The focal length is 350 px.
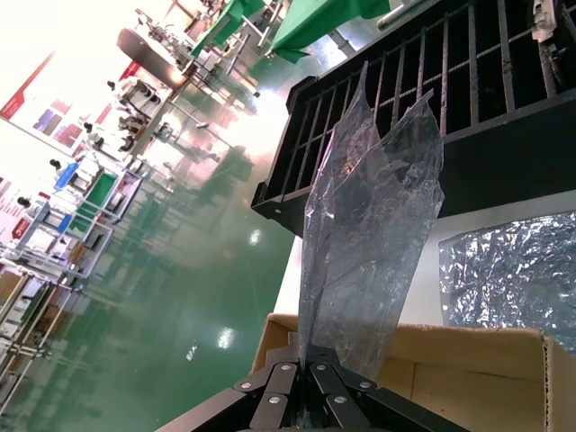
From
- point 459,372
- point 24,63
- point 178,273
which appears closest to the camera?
point 459,372

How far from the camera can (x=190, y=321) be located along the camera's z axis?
9.046ft

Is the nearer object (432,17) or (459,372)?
(459,372)

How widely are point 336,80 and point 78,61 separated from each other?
24.154ft

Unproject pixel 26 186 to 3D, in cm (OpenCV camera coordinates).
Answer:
(-433.3, -46.1, 584.2)

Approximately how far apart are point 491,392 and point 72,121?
749.3 centimetres

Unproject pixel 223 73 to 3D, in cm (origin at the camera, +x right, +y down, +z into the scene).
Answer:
(-108.2, -246.1, 614.4)

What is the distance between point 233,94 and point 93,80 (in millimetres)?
3259

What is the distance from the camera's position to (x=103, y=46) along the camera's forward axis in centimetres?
658.4

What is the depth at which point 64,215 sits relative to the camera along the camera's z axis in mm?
5621

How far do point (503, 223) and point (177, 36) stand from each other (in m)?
6.694

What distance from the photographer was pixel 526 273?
0.392 meters

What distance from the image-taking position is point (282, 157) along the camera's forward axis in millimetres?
709

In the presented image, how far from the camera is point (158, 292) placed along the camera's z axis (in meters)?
3.514

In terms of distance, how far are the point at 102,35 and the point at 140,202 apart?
3.367 meters

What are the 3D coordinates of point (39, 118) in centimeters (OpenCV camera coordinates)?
(-430.2, -167.5, 609.5)

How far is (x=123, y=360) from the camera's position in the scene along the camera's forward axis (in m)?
3.259

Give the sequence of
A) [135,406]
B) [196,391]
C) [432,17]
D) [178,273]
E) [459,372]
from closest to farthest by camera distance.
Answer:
1. [459,372]
2. [432,17]
3. [196,391]
4. [135,406]
5. [178,273]

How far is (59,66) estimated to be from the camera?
6.257 metres

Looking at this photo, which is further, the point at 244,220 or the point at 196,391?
the point at 244,220

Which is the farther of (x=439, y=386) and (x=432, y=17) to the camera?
(x=432, y=17)

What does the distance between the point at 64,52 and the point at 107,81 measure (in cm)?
87.8

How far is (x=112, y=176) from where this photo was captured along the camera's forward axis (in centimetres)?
600.0
